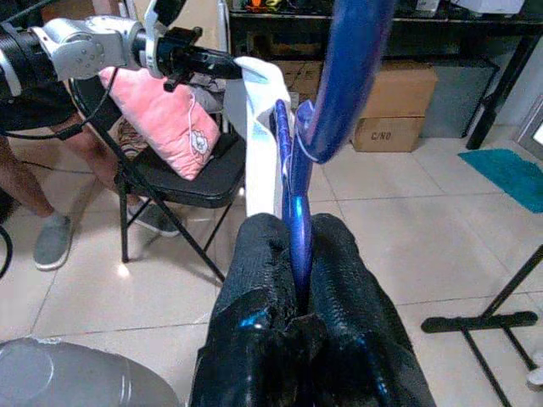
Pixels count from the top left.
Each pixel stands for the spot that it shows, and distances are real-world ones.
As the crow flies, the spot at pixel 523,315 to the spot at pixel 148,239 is 127.8 cm.
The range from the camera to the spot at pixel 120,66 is 43.1 cm.
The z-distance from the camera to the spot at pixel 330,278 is 6.8 cm.
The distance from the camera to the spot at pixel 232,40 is 132.3 cm.
